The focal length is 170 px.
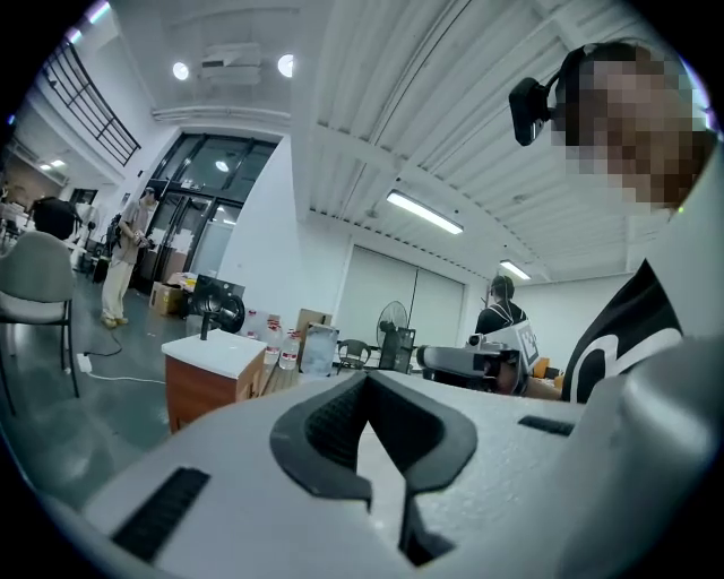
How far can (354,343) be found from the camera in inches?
113.98

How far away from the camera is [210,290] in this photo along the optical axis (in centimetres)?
195.8

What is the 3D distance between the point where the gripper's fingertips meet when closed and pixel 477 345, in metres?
0.205

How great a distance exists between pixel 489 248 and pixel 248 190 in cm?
546.0

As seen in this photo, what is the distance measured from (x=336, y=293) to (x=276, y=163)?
3.327m

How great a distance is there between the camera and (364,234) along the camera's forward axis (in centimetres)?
367.7

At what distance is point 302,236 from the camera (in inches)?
128.51

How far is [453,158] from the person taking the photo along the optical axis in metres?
1.485

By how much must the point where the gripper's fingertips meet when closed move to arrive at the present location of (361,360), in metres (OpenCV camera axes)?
(-0.052, 1.277, 2.839)

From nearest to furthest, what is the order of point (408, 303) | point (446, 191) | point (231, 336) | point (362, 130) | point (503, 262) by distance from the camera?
point (231, 336)
point (362, 130)
point (446, 191)
point (503, 262)
point (408, 303)

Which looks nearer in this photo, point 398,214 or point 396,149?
point 396,149

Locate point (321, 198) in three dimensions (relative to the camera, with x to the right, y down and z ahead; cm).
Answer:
(-75.6, -159.4, 283.4)

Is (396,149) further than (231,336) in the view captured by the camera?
Yes

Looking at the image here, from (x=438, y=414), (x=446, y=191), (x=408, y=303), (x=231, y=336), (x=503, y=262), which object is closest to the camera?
(x=438, y=414)

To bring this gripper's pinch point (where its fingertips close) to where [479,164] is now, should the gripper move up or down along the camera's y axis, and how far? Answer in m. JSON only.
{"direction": "up", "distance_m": 1.393}

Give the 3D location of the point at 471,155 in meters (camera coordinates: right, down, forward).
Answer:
(1.125, -1.382, 1.356)

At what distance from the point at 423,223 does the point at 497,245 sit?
154.0 cm

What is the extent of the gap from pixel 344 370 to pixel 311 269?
2.049m

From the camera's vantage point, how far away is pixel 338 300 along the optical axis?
3350 mm

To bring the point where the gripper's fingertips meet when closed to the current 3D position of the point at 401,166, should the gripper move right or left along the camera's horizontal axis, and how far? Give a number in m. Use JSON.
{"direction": "right", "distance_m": 0.415}

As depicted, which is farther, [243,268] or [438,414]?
[243,268]

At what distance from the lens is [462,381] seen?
0.585 ft

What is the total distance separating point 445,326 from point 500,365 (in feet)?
15.216

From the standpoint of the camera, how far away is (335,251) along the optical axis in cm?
345.2

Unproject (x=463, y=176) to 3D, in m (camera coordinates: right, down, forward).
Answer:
(1.188, -1.318, 1.672)

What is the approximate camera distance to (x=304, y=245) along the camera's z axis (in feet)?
10.707

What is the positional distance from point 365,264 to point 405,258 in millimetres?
988
